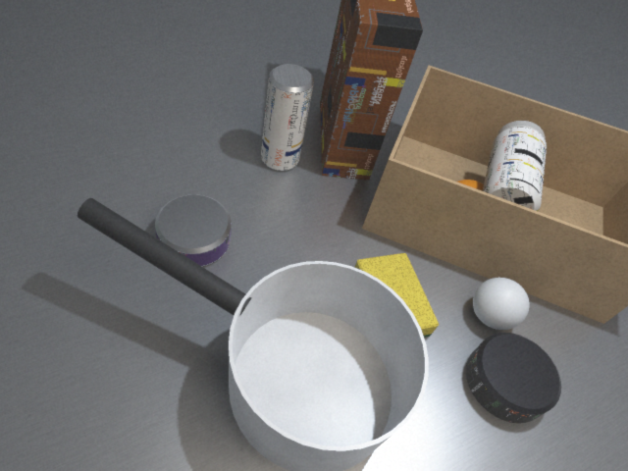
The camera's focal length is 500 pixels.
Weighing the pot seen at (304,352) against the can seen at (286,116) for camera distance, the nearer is the pot.
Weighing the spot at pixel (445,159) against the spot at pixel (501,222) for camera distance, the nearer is the spot at pixel (501,222).
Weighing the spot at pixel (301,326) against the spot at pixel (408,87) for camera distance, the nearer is the spot at pixel (301,326).
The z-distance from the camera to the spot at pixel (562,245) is 54 cm.
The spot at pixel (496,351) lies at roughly 51 cm from the camera.
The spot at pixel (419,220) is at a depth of 58 cm.
